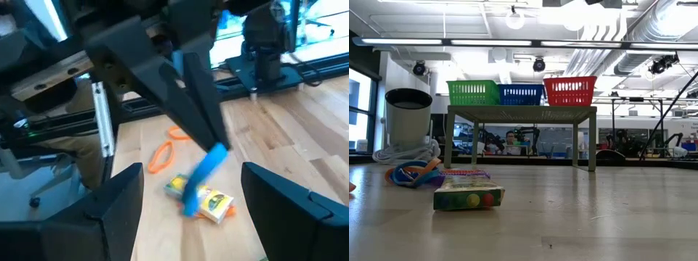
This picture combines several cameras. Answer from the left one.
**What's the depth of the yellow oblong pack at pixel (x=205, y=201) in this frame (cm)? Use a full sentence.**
The camera sees the yellow oblong pack at pixel (x=205, y=201) at a depth of 31.3 centimetres.

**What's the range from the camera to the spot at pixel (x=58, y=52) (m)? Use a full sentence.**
The distance between the lens and the spot at pixel (x=58, y=52) is 0.129 metres.

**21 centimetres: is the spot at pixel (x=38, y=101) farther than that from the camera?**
no

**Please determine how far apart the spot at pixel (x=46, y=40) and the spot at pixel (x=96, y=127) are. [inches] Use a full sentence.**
The distance from the spot at pixel (x=46, y=40) to the spot at pixel (x=96, y=127) is 16.7 inches.

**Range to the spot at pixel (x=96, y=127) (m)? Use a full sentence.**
From the lens, the spot at pixel (x=96, y=127) is about 0.538 metres away.

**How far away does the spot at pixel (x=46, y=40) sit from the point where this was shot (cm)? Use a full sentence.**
Relative to the camera, the spot at pixel (x=46, y=40) sits at a depth of 13.0 centimetres.

